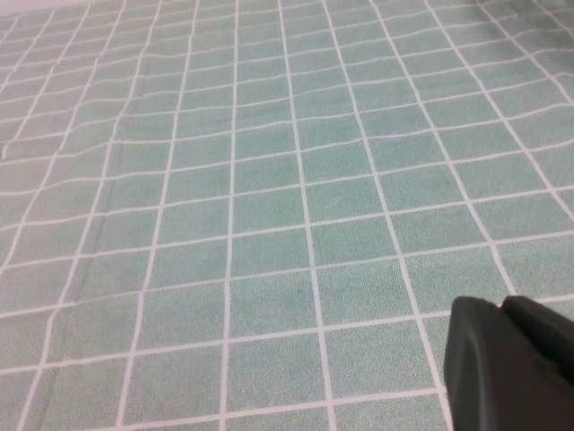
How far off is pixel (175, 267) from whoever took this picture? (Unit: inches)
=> 11.1 in, roughly.
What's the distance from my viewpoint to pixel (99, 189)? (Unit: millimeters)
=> 343 mm.
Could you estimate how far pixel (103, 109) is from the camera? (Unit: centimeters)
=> I'd estimate 42.2 cm.
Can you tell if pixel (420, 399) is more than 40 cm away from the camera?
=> No.
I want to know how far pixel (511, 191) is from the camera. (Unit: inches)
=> I'd estimate 11.1 in.
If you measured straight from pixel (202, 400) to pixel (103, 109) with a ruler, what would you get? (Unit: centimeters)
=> Roughly 27.7 cm.
